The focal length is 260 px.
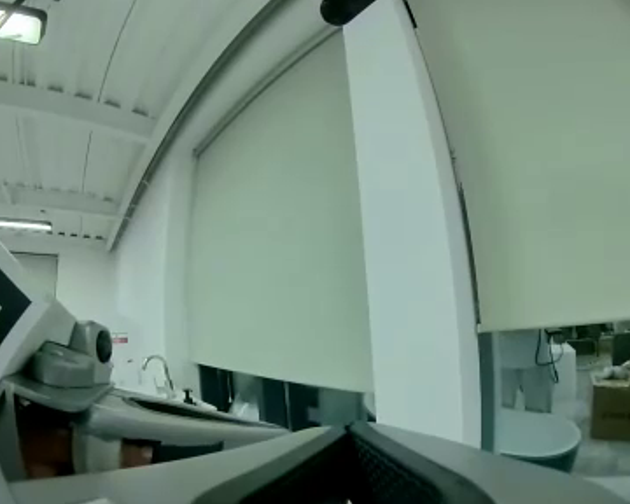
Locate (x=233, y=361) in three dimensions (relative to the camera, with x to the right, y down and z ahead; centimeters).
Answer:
(-43.0, 54.6, 127.3)

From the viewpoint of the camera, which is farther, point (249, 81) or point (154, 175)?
point (154, 175)

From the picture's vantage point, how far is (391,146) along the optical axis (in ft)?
2.05

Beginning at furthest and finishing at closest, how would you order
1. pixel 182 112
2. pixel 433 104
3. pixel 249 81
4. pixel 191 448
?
1. pixel 182 112
2. pixel 249 81
3. pixel 433 104
4. pixel 191 448

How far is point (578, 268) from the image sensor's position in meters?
0.40

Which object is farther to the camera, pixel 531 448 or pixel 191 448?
pixel 531 448

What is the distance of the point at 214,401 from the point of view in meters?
1.73

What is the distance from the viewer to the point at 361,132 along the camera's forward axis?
0.70 meters

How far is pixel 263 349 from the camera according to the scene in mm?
1095

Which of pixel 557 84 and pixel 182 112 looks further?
pixel 182 112

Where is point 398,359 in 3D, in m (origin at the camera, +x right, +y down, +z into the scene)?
(0.173, 0.225, 0.507)

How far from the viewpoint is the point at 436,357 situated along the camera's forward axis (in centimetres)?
45.1

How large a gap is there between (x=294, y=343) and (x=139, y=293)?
6.918 feet

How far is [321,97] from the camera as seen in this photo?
1.11 metres

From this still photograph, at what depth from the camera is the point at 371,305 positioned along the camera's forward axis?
579 mm

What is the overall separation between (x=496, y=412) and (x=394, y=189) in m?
0.81

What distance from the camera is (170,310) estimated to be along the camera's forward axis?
177.6 cm

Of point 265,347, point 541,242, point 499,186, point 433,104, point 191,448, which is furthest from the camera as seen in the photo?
point 265,347

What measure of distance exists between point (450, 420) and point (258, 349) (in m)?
0.90

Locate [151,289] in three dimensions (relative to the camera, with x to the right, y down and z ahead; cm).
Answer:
(-132.5, 26.3, 200.3)

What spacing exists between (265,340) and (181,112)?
6.365ft

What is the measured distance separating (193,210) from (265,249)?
3.678ft

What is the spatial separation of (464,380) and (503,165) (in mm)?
523
